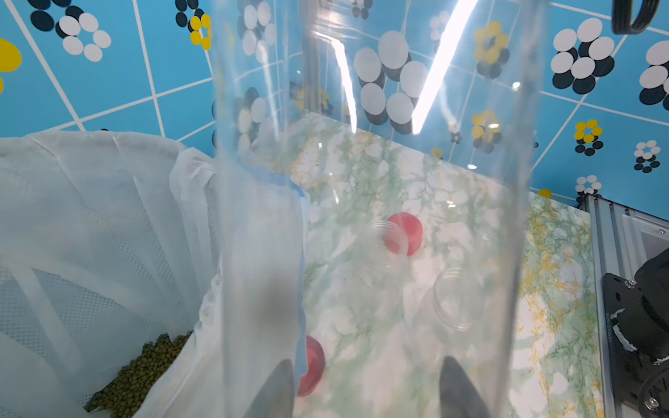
Between the spot at x=152, y=96 and the spot at x=539, y=339, the nearer to the camera turns out to be the spot at x=539, y=339.
Given the spot at x=633, y=118 and the spot at x=42, y=181, the farther one from the lens is the spot at x=633, y=118.
The distance separating the spot at x=152, y=96 and the spot at x=534, y=238 is roughly 28.1 inches.
The spot at x=605, y=307 appears at a camera distance of 17.1 inches.
Of the spot at x=7, y=163 and the spot at x=534, y=238, the camera is farther from the spot at x=534, y=238.
As the crow flies, the spot at x=42, y=181 to the spot at x=633, y=118 is 32.3 inches.
